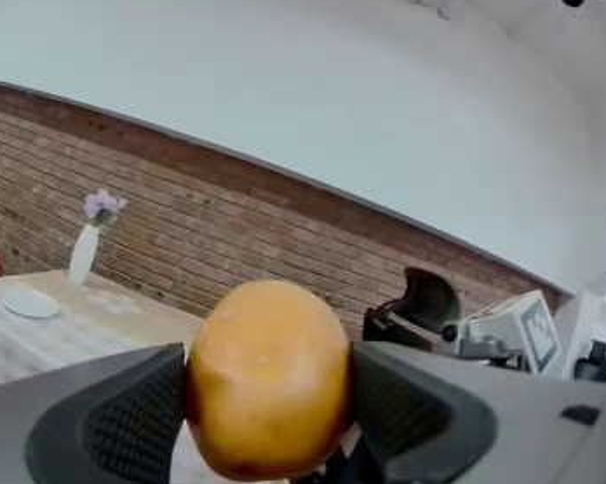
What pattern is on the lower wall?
Rows of bricks

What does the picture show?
A gripper holds a round orange object in front of a tilted view of a room with a table, a vase of flowers and some equipment.

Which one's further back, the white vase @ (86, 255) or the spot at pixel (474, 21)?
the spot at pixel (474, 21)

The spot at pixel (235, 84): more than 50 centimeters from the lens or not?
yep

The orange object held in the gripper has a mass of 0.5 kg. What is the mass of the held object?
0.5 kg

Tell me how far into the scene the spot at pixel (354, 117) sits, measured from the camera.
approx. 112 centimeters

